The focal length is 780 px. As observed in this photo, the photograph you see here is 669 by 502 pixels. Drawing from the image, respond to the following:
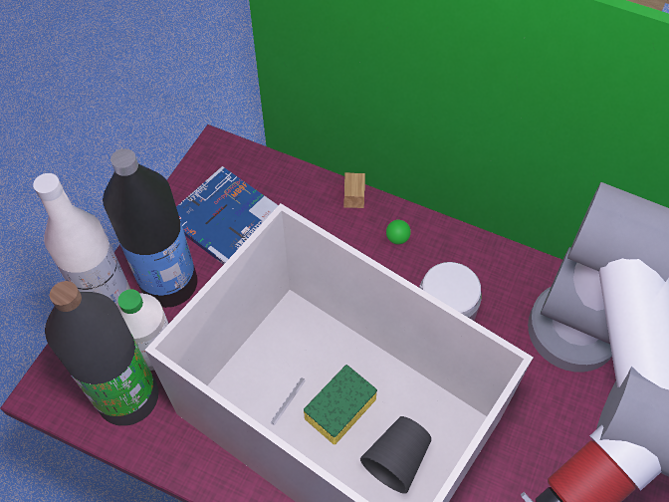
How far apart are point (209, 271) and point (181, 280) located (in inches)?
3.26

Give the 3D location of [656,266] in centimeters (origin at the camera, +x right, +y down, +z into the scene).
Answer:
(37.6, 1.8, 90.5)

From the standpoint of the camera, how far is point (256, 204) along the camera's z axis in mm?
1292

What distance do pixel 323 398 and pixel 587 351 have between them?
39.2 centimetres

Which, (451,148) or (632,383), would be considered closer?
(632,383)

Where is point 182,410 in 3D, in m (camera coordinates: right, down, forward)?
(-0.206, 0.217, 1.073)

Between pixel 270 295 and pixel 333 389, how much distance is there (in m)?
0.173

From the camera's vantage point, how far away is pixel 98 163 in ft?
7.058

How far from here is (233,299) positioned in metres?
1.055

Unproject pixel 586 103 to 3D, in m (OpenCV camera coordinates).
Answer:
(0.401, -0.235, 1.233)

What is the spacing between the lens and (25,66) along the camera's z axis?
234.0 centimetres

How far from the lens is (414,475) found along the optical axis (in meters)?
1.026

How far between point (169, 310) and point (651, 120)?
79.9cm

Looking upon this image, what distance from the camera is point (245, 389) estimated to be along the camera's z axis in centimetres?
113.6

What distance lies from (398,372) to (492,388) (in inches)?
6.35

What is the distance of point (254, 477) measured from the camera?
1.073 metres

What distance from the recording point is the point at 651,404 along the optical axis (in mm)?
860

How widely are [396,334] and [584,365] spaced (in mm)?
281

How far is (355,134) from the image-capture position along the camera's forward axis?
156.3 centimetres
